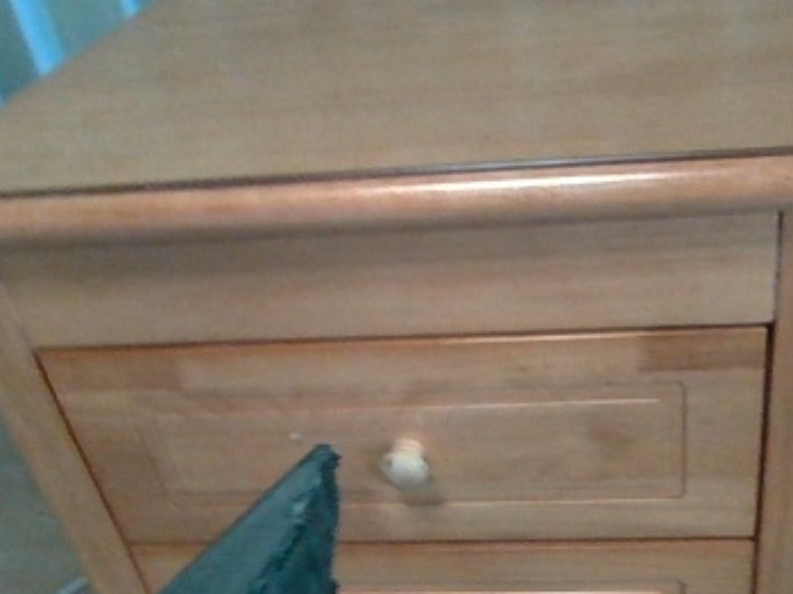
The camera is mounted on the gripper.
- How far should I advance the hand so its fingertips are level with the drawer near x=513, y=438?
- I'd say 29 centimeters.
